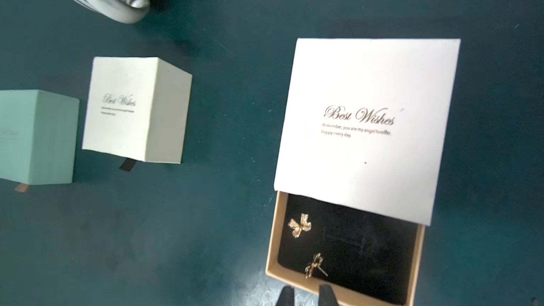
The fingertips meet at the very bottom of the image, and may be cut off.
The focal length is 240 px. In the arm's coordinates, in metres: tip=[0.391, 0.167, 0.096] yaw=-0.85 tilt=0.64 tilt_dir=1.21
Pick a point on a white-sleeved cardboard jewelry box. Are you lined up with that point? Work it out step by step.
White-sleeved cardboard jewelry box: at (370, 93)
Going straight down, the gripper lands at: (337, 260)
Gap right in the picture ≈ 0.024 m
Gap up in the picture ≈ 0.096 m
Picture right, in the arm's axes = (cos(yaw), sin(yaw)) = (cos(-0.85), sin(-0.85)) = (0.660, -0.751)
Picture up, in the arm's axes = (-sin(yaw), cos(yaw)) = (0.751, 0.660)
Move = gap right * picture right + gap up * picture up = 0.024 * (0.660, -0.751) + 0.096 * (0.751, 0.660) = (0.088, 0.045) m
Goal = tip + move = (0.391, 0.167) + (0.088, 0.045) = (0.479, 0.212) m
Length of the move = sqrt(0.088^2 + 0.045^2) = 0.099 m
Lined up (within 0.02 m)? 0.099 >= 0.02, so no
